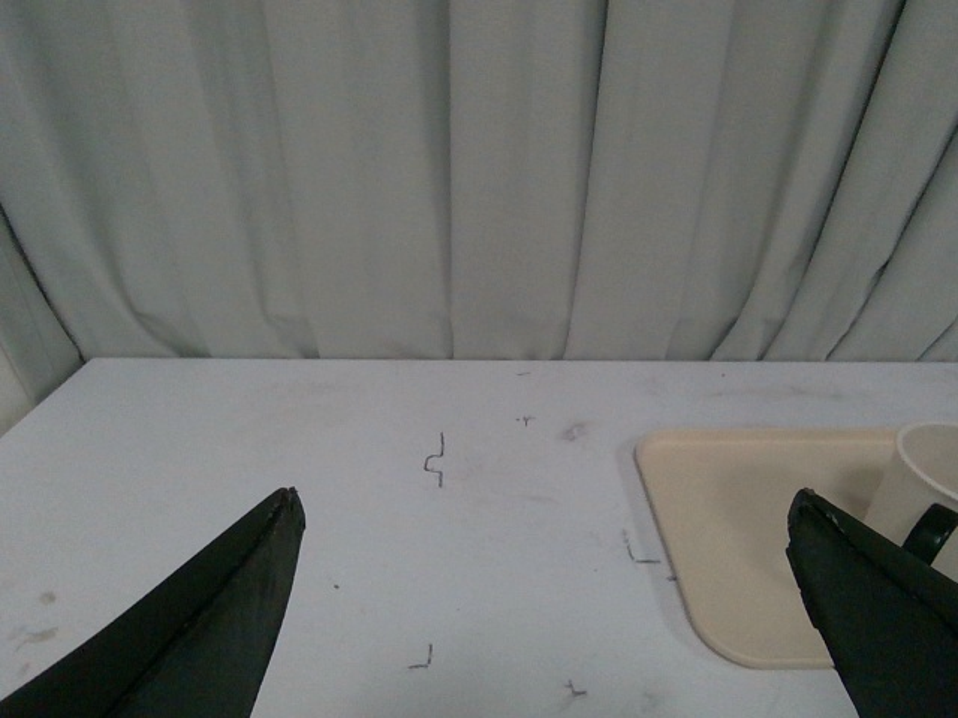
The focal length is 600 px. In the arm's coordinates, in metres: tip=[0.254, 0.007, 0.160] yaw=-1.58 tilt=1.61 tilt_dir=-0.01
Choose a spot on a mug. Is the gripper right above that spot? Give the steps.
Mug: pixel (913, 512)
Where the gripper would land: below the picture
Gap right in the picture ≈ 0.264 m
Gap up in the picture ≈ 0.201 m
Picture right, in the arm's axes = (cos(yaw), sin(yaw)) = (cos(-1.58), sin(-1.58)) = (-0.009, -1.000)
Picture up, in the arm's axes = (-sin(yaw), cos(yaw)) = (1.000, -0.009)
Move = gap right * picture right + gap up * picture up = 0.264 * (-0.009, -1.000) + 0.201 * (1.000, -0.009) = (0.199, -0.266) m
Goal = tip + move = (0.254, 0.007) + (0.199, -0.266) = (0.453, -0.259) m
Distance to move = sqrt(0.199^2 + (-0.266)^2) = 0.332 m
Lined up (within 0.02 m)? 0.332 >= 0.02, so no
